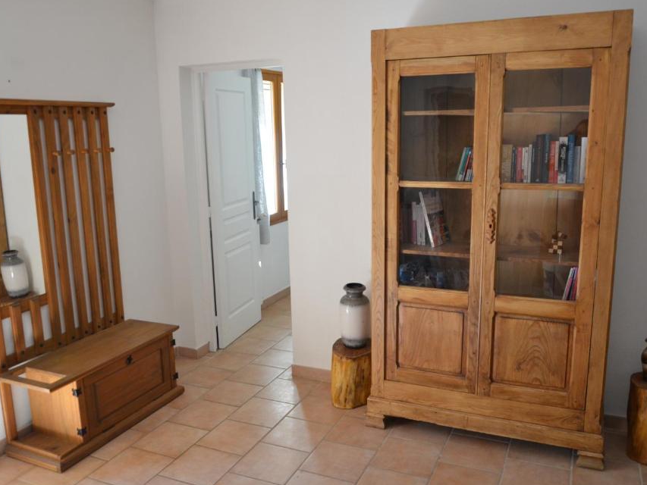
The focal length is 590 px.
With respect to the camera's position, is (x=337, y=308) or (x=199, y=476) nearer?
(x=199, y=476)

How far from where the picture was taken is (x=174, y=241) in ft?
14.0

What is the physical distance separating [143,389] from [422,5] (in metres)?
2.74

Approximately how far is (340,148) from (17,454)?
8.13 feet

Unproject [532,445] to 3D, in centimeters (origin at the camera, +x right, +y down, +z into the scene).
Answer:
(110, 107, 312)

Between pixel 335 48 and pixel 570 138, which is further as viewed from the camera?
pixel 335 48

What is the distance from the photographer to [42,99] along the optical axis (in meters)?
3.22

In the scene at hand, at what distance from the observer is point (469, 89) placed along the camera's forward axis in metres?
2.87

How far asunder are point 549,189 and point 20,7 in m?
2.85

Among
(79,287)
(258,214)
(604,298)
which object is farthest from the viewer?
(258,214)

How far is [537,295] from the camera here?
2933 millimetres

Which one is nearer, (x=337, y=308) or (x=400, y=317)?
(x=400, y=317)

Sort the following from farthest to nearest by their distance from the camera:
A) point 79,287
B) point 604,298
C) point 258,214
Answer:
point 258,214
point 79,287
point 604,298

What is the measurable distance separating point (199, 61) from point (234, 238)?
4.60ft

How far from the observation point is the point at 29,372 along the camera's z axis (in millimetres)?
3023

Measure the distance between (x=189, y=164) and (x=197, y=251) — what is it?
642 mm

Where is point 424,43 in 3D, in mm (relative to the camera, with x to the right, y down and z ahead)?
(488, -964, 2855)

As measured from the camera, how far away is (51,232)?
328 cm

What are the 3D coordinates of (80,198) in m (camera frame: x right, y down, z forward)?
(-1.45, -0.26, 3.47)

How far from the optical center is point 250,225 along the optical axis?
4.92 meters

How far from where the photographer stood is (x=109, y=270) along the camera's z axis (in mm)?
3701

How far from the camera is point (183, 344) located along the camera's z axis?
440 centimetres

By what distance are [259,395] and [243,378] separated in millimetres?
293
